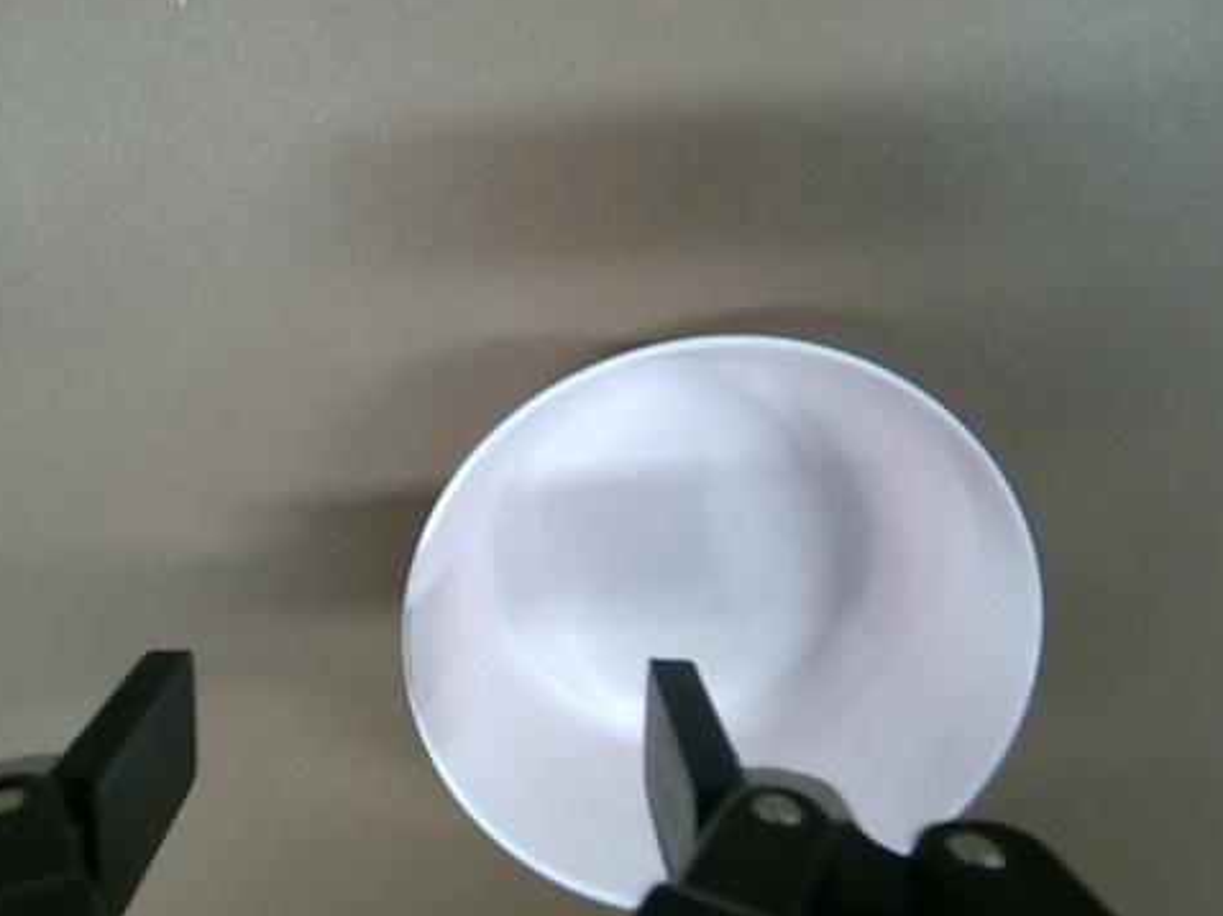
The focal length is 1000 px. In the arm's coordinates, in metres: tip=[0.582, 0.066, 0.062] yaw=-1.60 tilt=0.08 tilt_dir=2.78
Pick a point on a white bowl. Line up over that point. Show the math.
White bowl: at (756, 507)
Going straight down, the gripper lands at: (429, 673)
Offset right in the image ≈ 0.071 m
Offset up in the image ≈ 0.017 m
Image right, in the arm's axes = (cos(yaw), sin(yaw)) = (cos(-1.60), sin(-1.60)) = (-0.029, -1.000)
Image up, in the arm's axes = (-sin(yaw), cos(yaw)) = (1.000, -0.029)
Move = offset right · image right + offset up · image up = 0.071 · (-0.029, -1.000) + 0.017 · (1.000, -0.029) = (0.015, -0.071) m
New position = tip + move = (0.582, 0.066) + (0.015, -0.071) = (0.597, -0.005) m
Distance to move = √(0.015² + (-0.071)²) = 0.073 m
Lined up before moving (within 0.02 m)? 0.073 ≥ 0.02, so no
